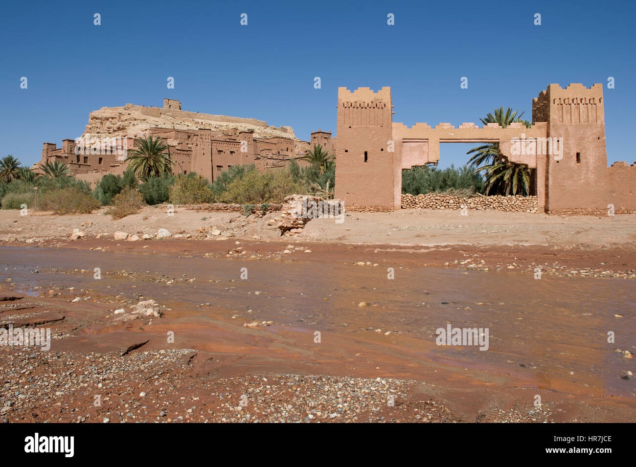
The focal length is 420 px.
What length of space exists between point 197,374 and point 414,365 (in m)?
2.19

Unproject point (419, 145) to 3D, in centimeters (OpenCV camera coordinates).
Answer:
(509, -441, 2088)

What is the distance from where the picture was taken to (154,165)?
3922 cm

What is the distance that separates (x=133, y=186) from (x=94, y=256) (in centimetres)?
2382

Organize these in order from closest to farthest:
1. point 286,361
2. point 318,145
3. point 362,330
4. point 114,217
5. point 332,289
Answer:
1. point 286,361
2. point 362,330
3. point 332,289
4. point 114,217
5. point 318,145

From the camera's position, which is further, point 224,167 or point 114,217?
point 224,167

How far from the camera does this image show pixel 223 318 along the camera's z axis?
638 centimetres

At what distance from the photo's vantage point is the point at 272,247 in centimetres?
1622

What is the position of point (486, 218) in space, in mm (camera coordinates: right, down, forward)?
(7622, -666, 18891)

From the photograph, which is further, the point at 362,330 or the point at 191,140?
the point at 191,140

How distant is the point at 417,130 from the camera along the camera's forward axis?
20812mm

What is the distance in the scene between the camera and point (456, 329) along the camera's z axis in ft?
18.8

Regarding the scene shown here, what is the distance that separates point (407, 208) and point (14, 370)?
782 inches

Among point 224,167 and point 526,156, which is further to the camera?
point 224,167

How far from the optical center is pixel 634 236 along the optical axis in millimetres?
14141

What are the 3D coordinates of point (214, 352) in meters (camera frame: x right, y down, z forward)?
(-1.16, 1.33, 4.66)

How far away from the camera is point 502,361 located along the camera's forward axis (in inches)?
179

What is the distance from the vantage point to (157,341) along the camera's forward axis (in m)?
4.99

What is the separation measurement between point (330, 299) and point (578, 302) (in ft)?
14.4

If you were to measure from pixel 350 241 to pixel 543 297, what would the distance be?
9.17 metres

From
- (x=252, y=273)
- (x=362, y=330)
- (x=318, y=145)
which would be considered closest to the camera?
(x=362, y=330)

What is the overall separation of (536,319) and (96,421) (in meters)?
5.89

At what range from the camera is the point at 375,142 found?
2100cm
